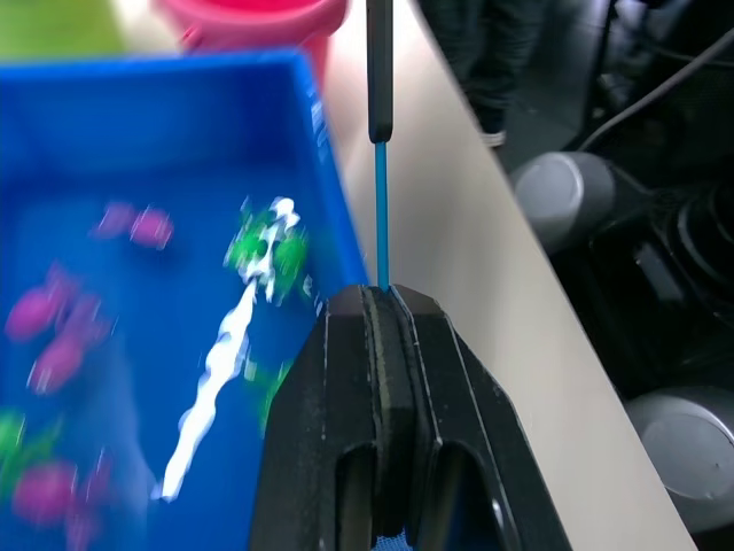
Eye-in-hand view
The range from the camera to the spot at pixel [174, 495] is 17.4 cm.
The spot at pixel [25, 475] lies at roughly 16.6 cm from the camera.
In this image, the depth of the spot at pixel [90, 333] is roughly 19.7 cm.
